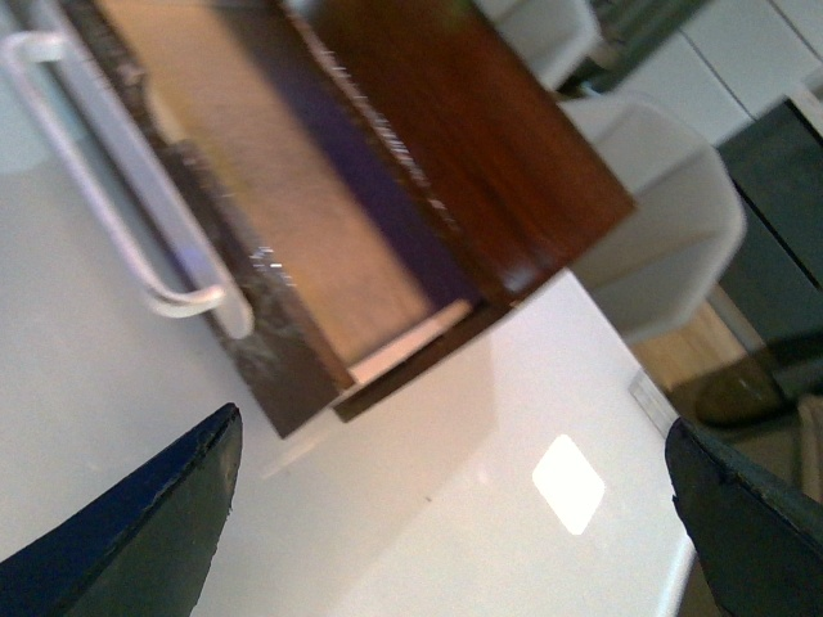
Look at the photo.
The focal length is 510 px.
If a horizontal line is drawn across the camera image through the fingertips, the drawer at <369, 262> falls above it.
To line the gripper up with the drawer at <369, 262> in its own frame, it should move 3.8 cm to the left and 7.7 cm down.
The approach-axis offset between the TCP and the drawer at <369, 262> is 25.0 cm.
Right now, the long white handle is 29.2 cm from the gripper tips.
